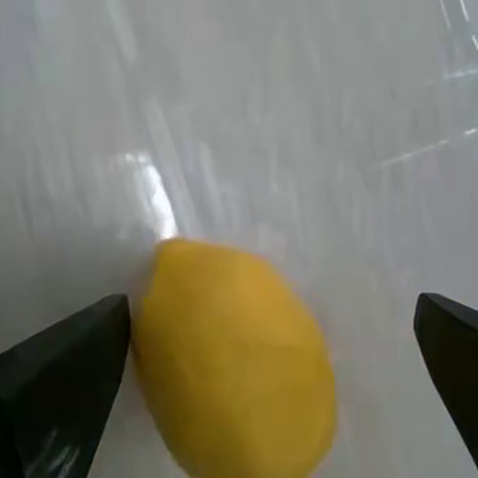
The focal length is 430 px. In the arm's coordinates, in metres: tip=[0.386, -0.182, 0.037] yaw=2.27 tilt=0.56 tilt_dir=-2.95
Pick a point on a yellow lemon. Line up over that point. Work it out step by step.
Yellow lemon: pixel (235, 377)
Going straight down, the gripper lands at: (272, 316)
Error right in the picture ≈ -0.011 m
Error up in the picture ≈ -0.014 m
Picture right, in the arm's axes = (cos(yaw), sin(yaw)) = (cos(2.27), sin(2.27)) = (-0.644, 0.765)
Picture up, in the arm's axes = (-sin(yaw), cos(yaw)) = (-0.765, -0.644)
Move = error right × picture right + error up × picture up = -0.011 × (-0.644, 0.765) + (-0.014) × (-0.765, -0.644) = (0.018, 0.001) m
Goal = tip + move = (0.386, -0.182) + (0.018, 0.001) = (0.404, -0.181) m
Length of the move = √(0.018² + 0.001²) = 0.018 m
Lined up before moving (within 0.02 m)? 0.018 < 0.02, so yes
